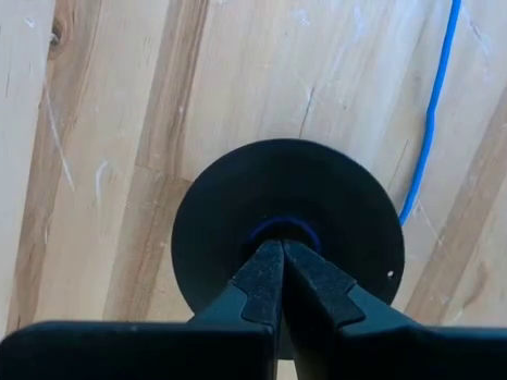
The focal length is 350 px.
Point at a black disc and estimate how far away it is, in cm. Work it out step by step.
Pixel: (285, 188)
Opposite edges: (173, 228), (397, 218)
Span in the image = sqrt((397 - 173)**2 + (228 - 218)**2) = 224 px
Physical span ~ 7.8 cm
Distance = focal length * physical span / span in the image = 350 * 7.8 / 224 = 12.2 cm
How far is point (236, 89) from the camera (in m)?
0.127
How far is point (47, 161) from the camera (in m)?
0.138
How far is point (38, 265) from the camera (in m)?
0.145
